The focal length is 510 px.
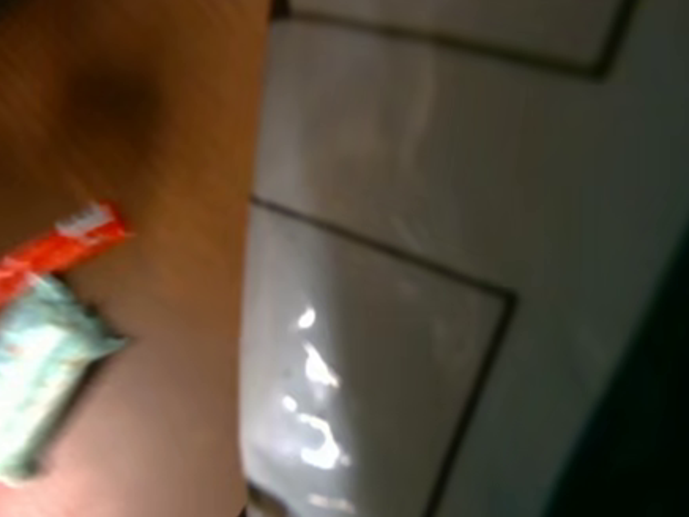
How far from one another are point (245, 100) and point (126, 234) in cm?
14.8

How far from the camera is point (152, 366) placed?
38.1 centimetres

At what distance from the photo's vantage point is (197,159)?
415 millimetres

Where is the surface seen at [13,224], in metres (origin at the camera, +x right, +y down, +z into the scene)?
(-0.261, -0.027, 0.389)

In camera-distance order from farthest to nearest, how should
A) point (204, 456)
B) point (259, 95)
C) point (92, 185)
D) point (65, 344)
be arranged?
1. point (259, 95)
2. point (92, 185)
3. point (204, 456)
4. point (65, 344)

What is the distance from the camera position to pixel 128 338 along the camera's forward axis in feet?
1.257

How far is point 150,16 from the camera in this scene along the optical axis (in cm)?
43.4

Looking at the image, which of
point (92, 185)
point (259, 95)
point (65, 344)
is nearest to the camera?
point (65, 344)

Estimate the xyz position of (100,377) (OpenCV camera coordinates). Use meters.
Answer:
(-0.184, 0.090, 0.375)

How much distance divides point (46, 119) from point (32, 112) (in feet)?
0.043

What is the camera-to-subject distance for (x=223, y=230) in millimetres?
406

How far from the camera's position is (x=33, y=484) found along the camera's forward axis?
0.357m

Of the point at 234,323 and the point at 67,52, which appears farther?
the point at 67,52

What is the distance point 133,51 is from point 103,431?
310mm

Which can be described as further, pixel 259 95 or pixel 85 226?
pixel 259 95

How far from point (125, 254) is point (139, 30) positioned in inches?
7.69

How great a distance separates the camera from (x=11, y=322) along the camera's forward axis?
14.06 inches

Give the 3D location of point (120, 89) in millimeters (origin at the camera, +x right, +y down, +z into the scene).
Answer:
(-187, -142, 419)

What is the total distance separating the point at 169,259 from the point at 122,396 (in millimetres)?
110

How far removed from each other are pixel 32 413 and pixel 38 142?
0.214m

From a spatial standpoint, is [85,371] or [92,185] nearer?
[85,371]

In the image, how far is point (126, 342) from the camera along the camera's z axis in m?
0.382

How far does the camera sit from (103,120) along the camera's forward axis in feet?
1.354
